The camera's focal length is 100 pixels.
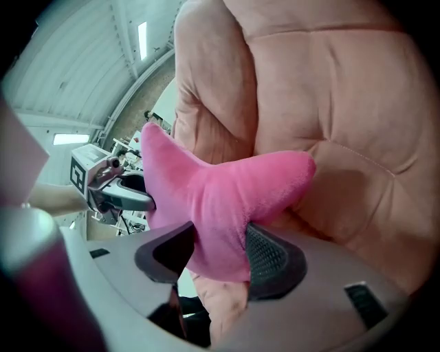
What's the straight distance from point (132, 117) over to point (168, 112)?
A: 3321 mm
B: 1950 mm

A

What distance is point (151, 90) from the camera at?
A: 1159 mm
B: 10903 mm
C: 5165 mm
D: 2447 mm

D

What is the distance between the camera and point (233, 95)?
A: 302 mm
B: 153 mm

B

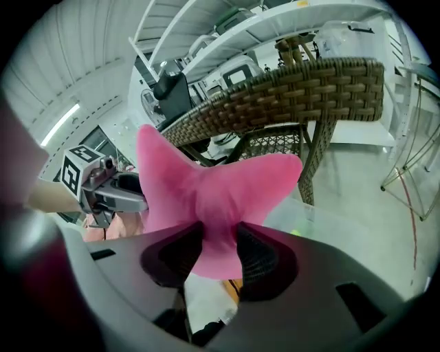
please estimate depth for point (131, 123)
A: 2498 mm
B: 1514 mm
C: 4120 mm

A

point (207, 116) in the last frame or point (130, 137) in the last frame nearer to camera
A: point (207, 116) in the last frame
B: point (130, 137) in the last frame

A

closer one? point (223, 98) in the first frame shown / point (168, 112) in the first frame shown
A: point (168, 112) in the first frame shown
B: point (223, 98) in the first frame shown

B

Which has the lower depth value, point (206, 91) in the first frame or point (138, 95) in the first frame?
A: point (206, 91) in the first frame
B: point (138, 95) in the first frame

A

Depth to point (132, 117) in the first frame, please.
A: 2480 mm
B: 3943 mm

A

